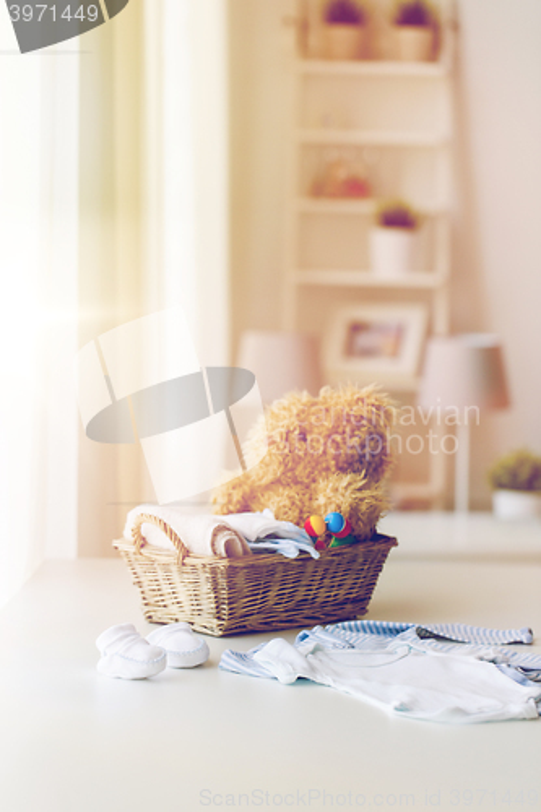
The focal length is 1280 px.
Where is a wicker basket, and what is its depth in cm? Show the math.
Pixel: (251, 583)
Edge pixels: (134, 580), (374, 587)
Size in pixels = sqrt((374 - 134)^2 + (587 - 580)^2) = 240 px
True size: about 39.4 cm
Depth = focal length * true size / size in pixels = 1280 * 39.4 / 240 = 210.1 cm
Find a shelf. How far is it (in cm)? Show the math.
Pixel: (371, 137)
Edge pixels: (298, 135), (447, 140)
Size in pixels = sqrt((447 - 298)^2 + (140 - 135)^2) = 149 px
True size: about 34.3 cm
Depth = focal length * true size / size in pixels = 1280 * 34.3 / 149 = 294.7 cm
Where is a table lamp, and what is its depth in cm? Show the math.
Pixel: (463, 390)
Edge pixels: (460, 510), (465, 333)
Size in pixels = sqrt((465 - 460)^2 + (510 - 333)^2) = 177 px
True size: about 40.8 cm
Depth = focal length * true size / size in pixels = 1280 * 40.8 / 177 = 295.1 cm
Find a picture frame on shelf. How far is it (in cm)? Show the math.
Pixel: (376, 343)
Edge pixels: (325, 353), (426, 330)
Size in pixels = sqrt((426 - 325)^2 + (353 - 330)^2) = 104 px
True size: about 23.8 cm
Depth = focal length * true size / size in pixels = 1280 * 23.8 / 104 = 292.9 cm
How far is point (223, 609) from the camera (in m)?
2.056
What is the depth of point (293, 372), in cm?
289.1
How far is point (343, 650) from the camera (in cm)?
197.5
